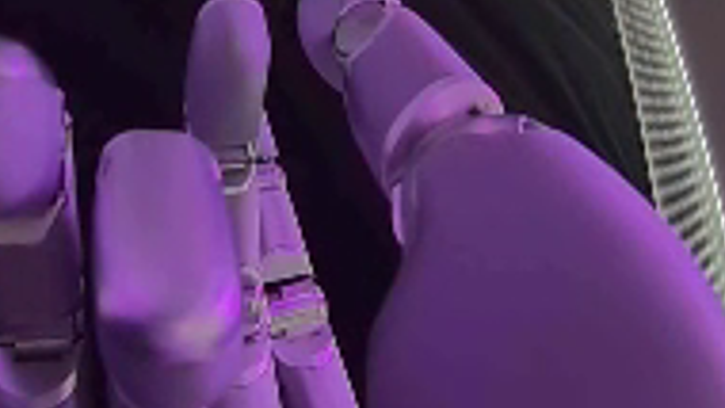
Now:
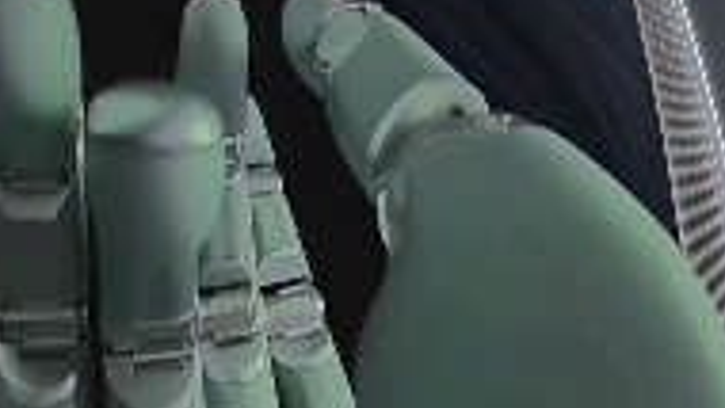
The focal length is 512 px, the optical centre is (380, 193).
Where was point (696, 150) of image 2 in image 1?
[673, 132]
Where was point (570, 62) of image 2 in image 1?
[543, 46]
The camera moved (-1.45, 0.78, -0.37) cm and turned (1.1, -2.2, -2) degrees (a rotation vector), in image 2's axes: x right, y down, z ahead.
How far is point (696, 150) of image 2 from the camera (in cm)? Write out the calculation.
Match in image 1: (673, 132)
Lens distortion: too large to triangulate
Depth ≈ 178.5 cm
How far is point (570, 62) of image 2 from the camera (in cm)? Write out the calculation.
Match in image 1: (543, 46)
Lens distortion: too large to triangulate
Depth ≈ 160.8 cm
